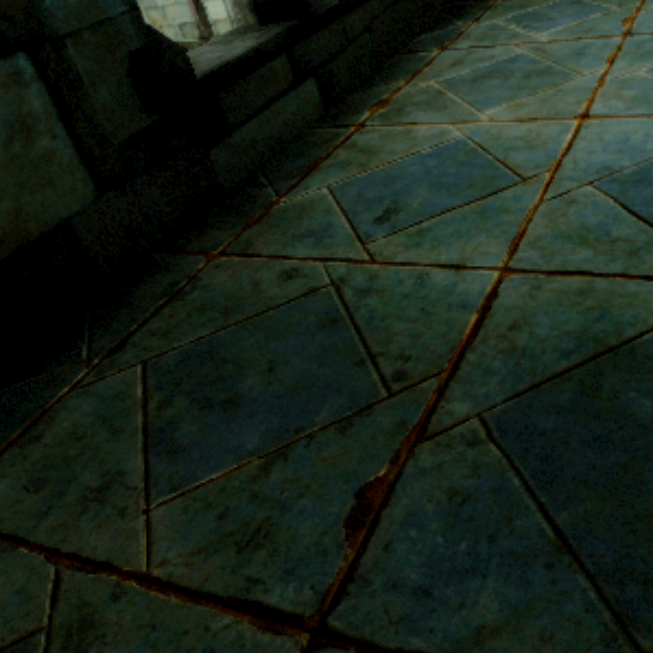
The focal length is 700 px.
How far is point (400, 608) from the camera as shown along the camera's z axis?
1.06 metres

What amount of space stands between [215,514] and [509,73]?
2.09 metres

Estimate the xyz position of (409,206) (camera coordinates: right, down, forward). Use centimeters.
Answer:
(24, -35, 198)

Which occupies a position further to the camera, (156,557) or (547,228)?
(547,228)

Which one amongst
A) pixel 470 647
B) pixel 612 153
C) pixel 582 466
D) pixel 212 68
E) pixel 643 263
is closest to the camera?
pixel 470 647

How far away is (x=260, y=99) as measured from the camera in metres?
2.52

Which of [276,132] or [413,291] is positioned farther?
[276,132]

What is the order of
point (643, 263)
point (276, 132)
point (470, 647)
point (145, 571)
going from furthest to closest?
point (276, 132)
point (643, 263)
point (145, 571)
point (470, 647)

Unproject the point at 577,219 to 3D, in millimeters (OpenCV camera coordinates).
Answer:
(636, -271, 1671)

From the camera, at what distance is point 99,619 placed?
123cm

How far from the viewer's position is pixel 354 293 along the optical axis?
171 centimetres

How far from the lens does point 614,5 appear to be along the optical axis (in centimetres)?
302

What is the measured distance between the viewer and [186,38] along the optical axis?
2131cm

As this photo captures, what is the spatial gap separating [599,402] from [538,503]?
23 centimetres

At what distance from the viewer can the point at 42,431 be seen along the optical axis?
1.66 meters

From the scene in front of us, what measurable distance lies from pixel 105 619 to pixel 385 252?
99cm

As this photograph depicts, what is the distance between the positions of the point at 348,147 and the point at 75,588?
1637 mm

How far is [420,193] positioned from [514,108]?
2.07 ft

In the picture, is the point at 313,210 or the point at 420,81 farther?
the point at 420,81

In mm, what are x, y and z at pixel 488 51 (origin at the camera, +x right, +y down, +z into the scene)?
(724, -1248, 2942)

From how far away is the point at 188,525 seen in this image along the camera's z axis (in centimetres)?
132

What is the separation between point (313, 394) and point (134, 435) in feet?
1.20

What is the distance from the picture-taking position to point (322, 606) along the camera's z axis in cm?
111
